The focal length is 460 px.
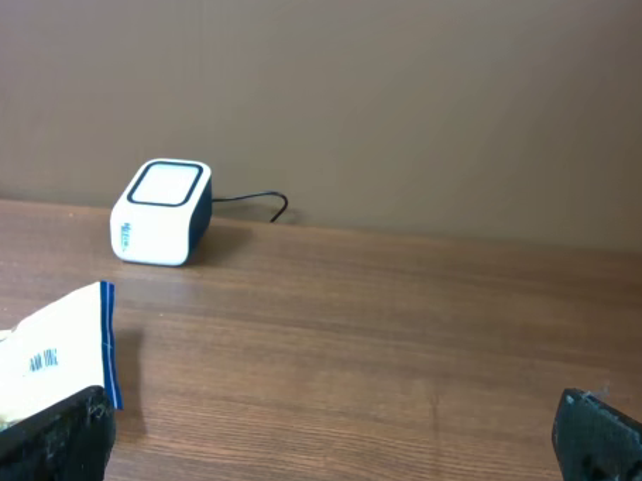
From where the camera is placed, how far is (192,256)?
53.7 cm

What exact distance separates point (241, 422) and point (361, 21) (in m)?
0.445

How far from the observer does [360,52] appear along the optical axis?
54.3 centimetres

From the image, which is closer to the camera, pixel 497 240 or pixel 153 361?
pixel 153 361

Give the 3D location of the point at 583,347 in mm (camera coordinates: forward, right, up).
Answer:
(414, 243, -99)

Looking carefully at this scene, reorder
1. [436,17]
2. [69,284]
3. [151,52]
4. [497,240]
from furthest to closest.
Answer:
[497,240] → [151,52] → [436,17] → [69,284]

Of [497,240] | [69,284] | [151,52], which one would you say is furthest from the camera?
[497,240]

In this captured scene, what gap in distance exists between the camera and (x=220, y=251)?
0.551 metres

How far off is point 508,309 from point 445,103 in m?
0.258

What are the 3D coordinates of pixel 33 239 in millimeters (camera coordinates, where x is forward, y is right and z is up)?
(559, -347, 2)

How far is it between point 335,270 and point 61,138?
0.428 metres

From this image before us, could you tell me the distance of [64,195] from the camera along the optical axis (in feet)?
2.213

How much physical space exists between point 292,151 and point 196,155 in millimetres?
132

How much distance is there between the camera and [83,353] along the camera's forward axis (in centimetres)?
32.3

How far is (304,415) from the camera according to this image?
13.00 inches

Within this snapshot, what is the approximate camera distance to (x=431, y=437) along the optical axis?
31.6cm

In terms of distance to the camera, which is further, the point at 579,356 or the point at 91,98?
the point at 91,98

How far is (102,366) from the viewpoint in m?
0.316

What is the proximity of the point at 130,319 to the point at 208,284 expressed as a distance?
8.7 centimetres

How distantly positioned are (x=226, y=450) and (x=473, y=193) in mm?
446

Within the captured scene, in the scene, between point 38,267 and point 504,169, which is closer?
point 38,267

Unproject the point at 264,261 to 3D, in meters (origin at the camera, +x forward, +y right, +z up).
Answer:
(0.535, -0.065, -0.025)

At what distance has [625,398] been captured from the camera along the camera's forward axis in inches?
14.12
